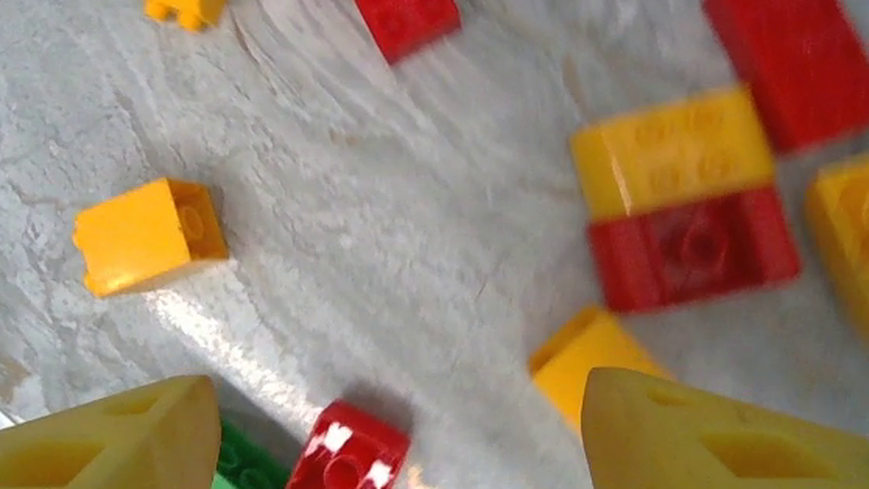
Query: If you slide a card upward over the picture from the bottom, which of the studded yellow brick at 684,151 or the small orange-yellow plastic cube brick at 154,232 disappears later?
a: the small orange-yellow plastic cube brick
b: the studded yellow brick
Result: b
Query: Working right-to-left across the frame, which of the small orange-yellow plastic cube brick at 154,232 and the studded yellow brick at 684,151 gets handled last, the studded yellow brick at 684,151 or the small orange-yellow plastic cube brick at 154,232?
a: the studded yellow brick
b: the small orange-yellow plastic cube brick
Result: b
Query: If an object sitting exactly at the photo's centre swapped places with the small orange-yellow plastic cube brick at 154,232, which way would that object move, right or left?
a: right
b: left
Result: b
